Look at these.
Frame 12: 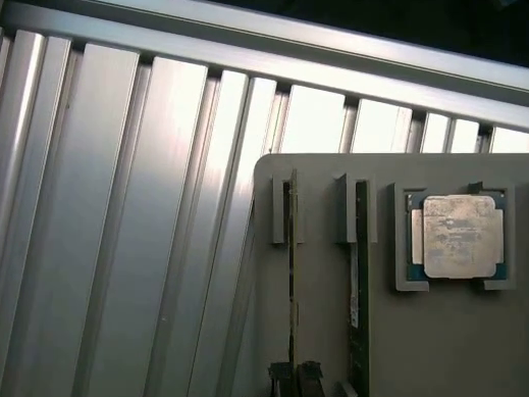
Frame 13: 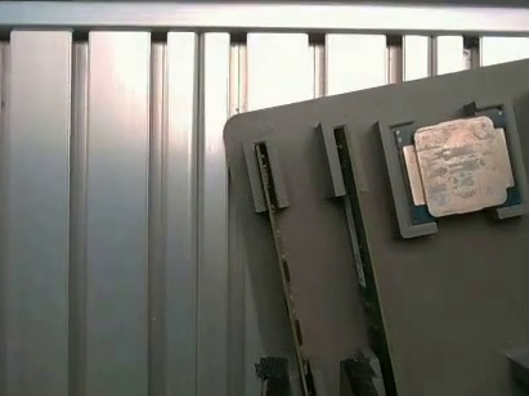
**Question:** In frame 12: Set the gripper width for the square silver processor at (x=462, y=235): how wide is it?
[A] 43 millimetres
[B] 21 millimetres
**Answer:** [A]

